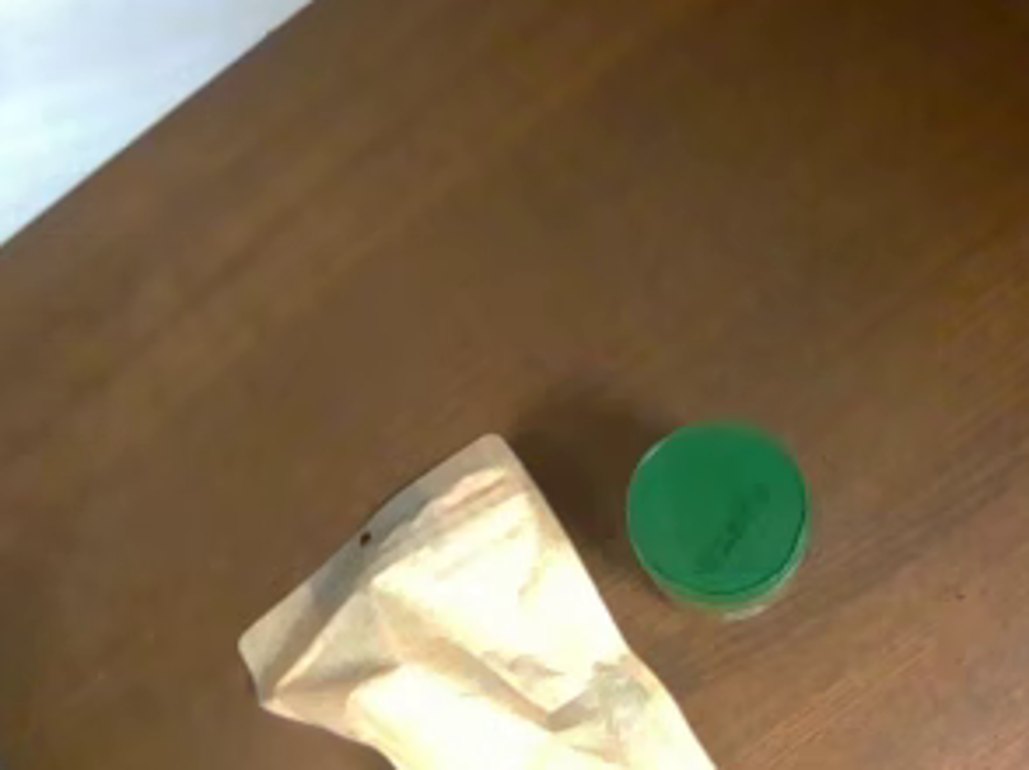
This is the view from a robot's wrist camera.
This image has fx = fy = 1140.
Considering only the image's vertical axis, the way the white pouch lies from the green-lidded jar is down.
If the white pouch were picked up and set down at the green-lidded jar, it would have traveled across the image to the right.
